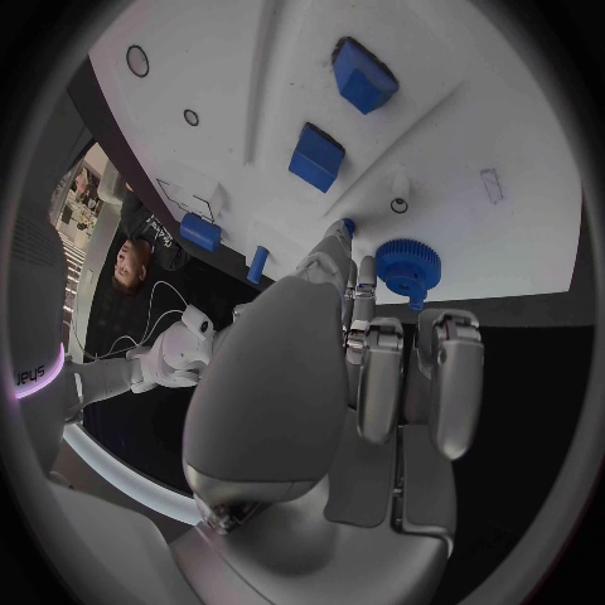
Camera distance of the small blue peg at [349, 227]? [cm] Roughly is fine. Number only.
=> 12
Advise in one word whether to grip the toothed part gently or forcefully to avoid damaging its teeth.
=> Gently
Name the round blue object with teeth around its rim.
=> A gear
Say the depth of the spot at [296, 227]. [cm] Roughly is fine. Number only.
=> 16
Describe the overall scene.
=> A grey robotic hand reaches toward a white work surface holding several blue parts. Another robotic arm and white cables are visible to the left. A person in dark clothing appears in the background, and the fisheye view darkens at the edges.
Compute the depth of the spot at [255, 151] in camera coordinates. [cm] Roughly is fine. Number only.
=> 10
